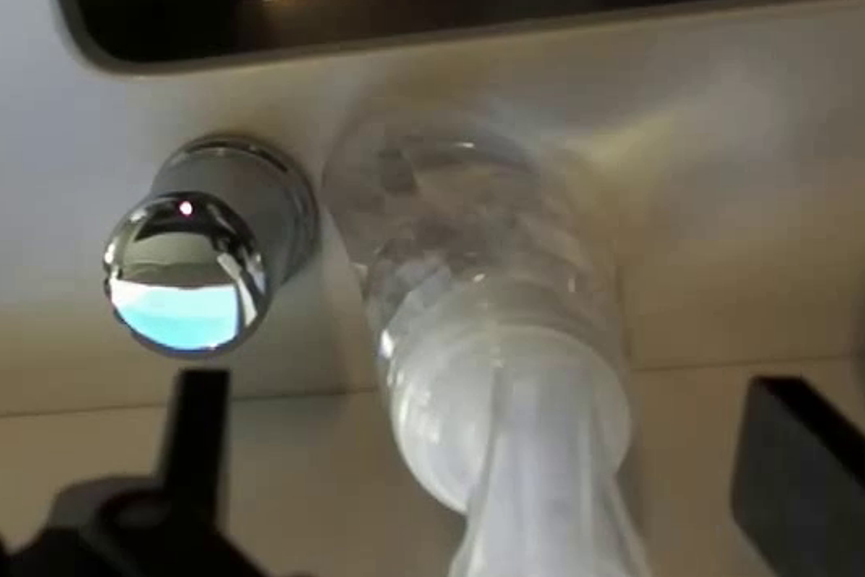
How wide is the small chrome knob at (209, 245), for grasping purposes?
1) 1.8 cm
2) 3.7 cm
2)
